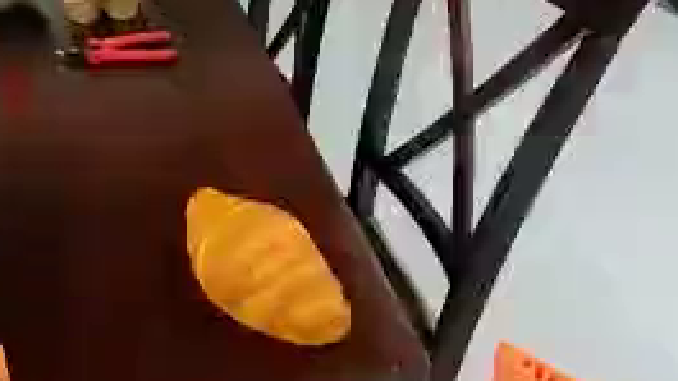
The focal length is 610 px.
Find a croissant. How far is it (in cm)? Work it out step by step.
Position in the image: (259, 264)
Edges: (241, 320), (292, 217)
Apparent span = sqrt((292 - 241)^2 + (320 - 217)^2) = 115 px
Actual span: about 6.5 cm
Depth = focal length * actual span / apparent span = 610 * 6.5 / 115 = 34.5 cm
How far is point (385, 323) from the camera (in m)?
0.344
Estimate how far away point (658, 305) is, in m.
1.343
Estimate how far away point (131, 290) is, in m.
0.370
